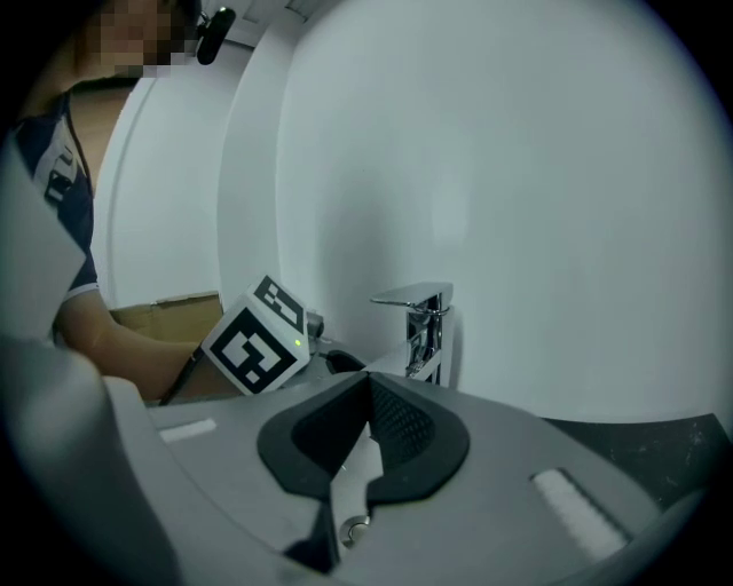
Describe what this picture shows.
A fisheye view over a grey and black gripper shows a shiny chrome faucet against a plain white wall, with a person in a dark blue shirt on the left beside a white cube bearing black-and-white square markers.
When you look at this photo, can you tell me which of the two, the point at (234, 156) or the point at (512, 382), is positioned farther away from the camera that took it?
The point at (234, 156)
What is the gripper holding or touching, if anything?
Nothing that can be clearly seen
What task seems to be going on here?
Possibly using or reaching for a faucet
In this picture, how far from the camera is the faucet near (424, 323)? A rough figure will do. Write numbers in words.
Sixteen centimetres
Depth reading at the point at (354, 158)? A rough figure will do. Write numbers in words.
Twenty-nine centimetres
